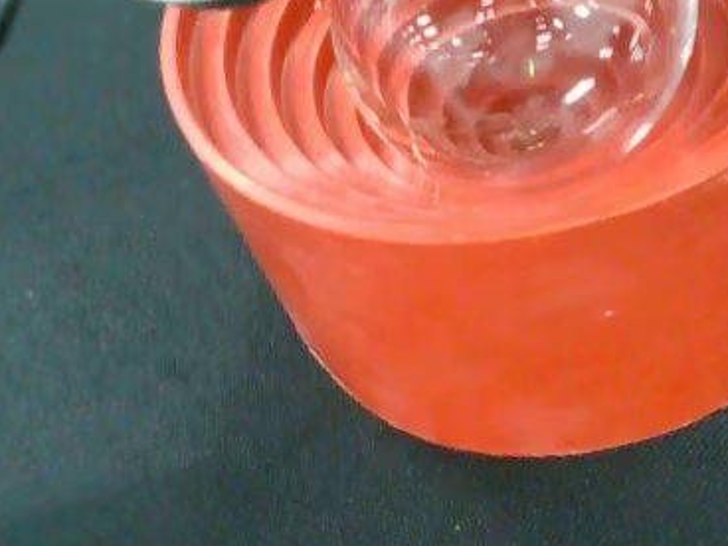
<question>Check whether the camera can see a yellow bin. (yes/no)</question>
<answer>no</answer>
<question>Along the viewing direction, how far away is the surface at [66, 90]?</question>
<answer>248 mm</answer>
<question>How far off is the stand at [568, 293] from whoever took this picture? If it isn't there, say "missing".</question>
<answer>138 mm</answer>
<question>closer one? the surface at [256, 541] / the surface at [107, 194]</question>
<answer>the surface at [256, 541]</answer>
